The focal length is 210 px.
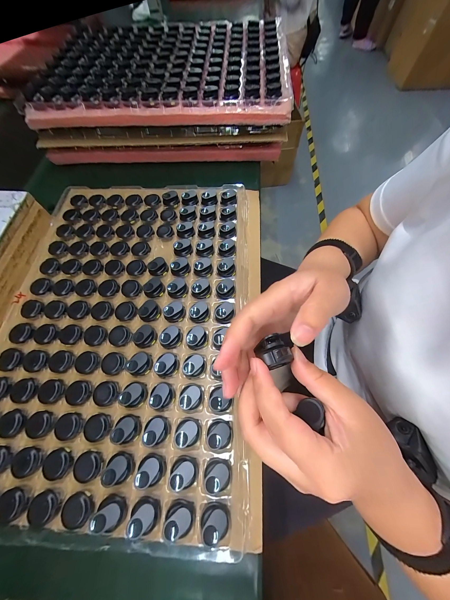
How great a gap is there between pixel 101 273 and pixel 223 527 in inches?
13.92

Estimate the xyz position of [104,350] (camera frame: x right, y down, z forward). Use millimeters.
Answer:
(-165, 69, 286)

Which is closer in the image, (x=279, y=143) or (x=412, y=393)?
(x=412, y=393)

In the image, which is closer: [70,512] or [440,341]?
[440,341]

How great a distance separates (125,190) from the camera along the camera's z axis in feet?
1.371

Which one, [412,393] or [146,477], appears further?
[146,477]

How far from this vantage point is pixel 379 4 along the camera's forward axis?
5.078 feet

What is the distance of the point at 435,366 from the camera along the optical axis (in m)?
0.181

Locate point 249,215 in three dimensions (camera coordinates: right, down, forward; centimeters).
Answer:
(4.6, -15.7, 38.9)

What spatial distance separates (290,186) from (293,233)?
1.336ft

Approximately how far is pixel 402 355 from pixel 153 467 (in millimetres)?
281

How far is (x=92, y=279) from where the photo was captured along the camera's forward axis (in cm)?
33.5

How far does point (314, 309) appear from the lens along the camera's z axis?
0.150m

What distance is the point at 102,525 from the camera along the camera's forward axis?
20.6 centimetres

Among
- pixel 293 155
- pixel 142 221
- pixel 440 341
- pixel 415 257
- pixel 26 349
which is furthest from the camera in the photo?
pixel 293 155

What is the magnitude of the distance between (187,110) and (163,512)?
1.856 feet

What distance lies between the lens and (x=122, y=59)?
42.5cm

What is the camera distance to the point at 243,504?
21.9cm

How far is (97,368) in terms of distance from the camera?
10.97 inches

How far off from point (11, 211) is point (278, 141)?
468 millimetres

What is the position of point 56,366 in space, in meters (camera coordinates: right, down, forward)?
(-0.226, 0.090, 0.281)

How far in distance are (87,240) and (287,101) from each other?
418 mm

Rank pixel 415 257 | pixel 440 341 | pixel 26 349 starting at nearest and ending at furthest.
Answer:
pixel 440 341 → pixel 415 257 → pixel 26 349
